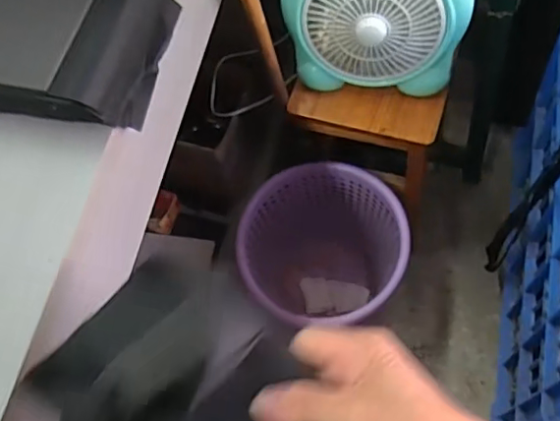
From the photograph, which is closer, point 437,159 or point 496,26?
point 496,26

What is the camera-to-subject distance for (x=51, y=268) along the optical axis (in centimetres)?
45.2

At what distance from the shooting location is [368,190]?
96.2 centimetres

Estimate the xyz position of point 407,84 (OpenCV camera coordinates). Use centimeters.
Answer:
(18.3, -18.2, 82.0)

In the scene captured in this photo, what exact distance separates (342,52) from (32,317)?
55.0cm

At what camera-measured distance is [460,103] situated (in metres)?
1.231

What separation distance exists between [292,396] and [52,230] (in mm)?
249

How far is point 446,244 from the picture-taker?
3.900 feet

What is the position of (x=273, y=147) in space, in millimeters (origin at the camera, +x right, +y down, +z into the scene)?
(-12, -117, 1054)

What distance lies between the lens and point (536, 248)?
2.833 ft

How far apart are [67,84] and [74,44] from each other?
0.037 meters

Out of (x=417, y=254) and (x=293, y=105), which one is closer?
(x=293, y=105)

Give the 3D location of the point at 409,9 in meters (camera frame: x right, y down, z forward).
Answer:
(0.162, -0.252, 0.713)

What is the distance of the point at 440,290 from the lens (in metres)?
1.145

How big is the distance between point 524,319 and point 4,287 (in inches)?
28.17

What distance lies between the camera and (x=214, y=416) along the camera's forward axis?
13.69 inches

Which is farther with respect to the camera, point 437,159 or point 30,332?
point 437,159

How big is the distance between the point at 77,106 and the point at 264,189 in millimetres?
512

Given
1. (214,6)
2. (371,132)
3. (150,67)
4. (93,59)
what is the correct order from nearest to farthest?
1. (93,59)
2. (150,67)
3. (214,6)
4. (371,132)

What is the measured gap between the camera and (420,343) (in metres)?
1.086

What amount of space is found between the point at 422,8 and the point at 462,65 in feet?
1.554

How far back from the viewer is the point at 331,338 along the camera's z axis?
35.1 centimetres

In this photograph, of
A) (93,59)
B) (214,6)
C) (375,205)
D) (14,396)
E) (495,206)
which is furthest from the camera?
(495,206)
